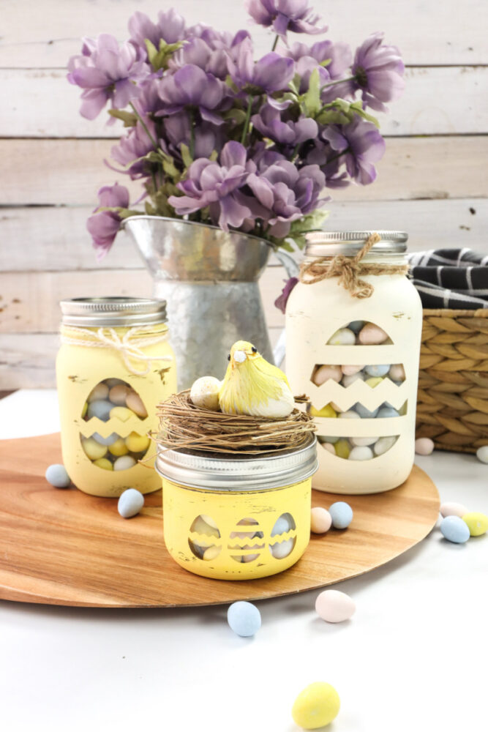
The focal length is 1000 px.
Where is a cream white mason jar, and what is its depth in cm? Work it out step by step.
Location: (356, 356)
Edge pixels: (350, 233), (365, 493)
Span in pixels = √((365 − 350)² + (493 − 233)²) = 260 px
Physical span ≈ 17.5 cm
Depth = focal length × physical span / span in pixels = 1000 × 17.5 / 260 = 67.3 cm
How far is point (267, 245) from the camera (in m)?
0.78
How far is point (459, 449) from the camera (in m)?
0.81
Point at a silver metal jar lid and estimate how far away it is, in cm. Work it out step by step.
Location: (238, 468)
Edge pixels: (157, 471), (317, 467)
Span in pixels = √((317 − 157)² + (471 − 467)²) = 160 px
Physical span ≈ 8.9 cm
Depth = focal length × physical span / span in pixels = 1000 × 8.9 / 160 = 55.6 cm
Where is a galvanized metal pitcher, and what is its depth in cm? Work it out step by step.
Location: (205, 289)
Edge pixels: (175, 219), (226, 367)
Span in pixels = √((226 − 175)² + (367 − 219)²) = 157 px
Physical span ≈ 11.9 cm
Depth = focal length × physical span / span in pixels = 1000 × 11.9 / 157 = 75.8 cm
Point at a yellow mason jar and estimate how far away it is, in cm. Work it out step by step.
Location: (112, 391)
Edge pixels: (107, 495), (116, 297)
Span in pixels = √((116 − 107)² + (495 − 297)²) = 198 px
Physical span ≈ 13.3 cm
Depth = focal length × physical span / span in pixels = 1000 × 13.3 / 198 = 67.2 cm
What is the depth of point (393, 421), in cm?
68.2
